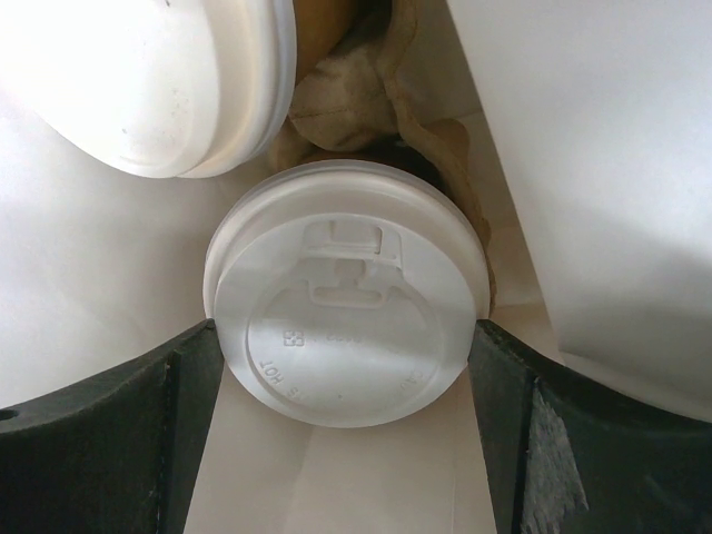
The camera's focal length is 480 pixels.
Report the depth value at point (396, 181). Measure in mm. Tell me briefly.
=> Estimated at 121mm.
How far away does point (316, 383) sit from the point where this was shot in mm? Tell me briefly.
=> Depth: 147mm.
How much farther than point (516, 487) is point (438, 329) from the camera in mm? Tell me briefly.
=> 34mm more distance.
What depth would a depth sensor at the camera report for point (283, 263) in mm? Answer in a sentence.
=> Its depth is about 123mm.
